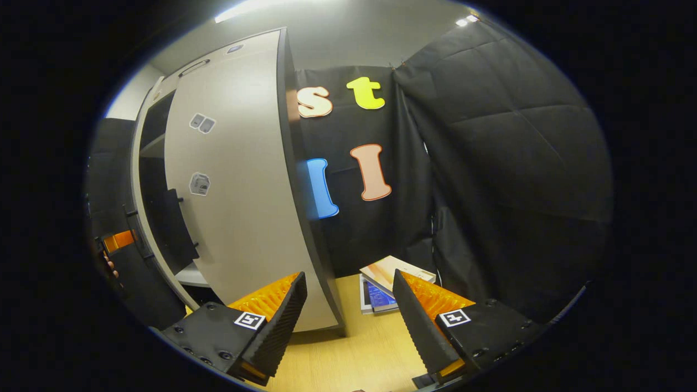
<question>Tell me the depth offset from the spot at column 211, row 139 to the spot at column 397, row 225. I need it in inches. Leave out the unit.</question>
<answer>28.1</answer>
<question>Tell me the depth offset from the spot at column 341, row 326 to the spot at column 396, row 313. I need it in inches. Leave out the unit.</question>
<answer>5.2</answer>
<question>Tell me the depth offset from the spot at column 339, row 320 to the spot at column 368, row 110. I need it in inches. Leave out the unit.</question>
<answer>19.4</answer>
